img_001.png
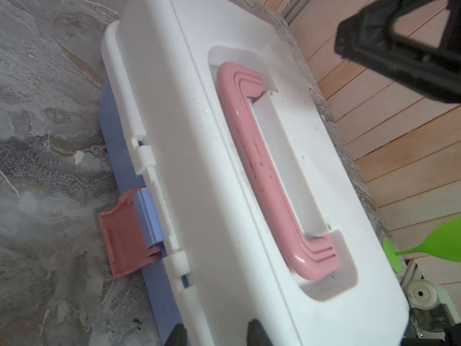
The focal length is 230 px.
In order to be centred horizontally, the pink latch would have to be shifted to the right.
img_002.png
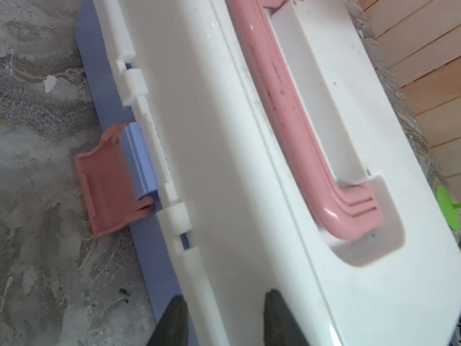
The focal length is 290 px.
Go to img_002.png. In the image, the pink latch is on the left.
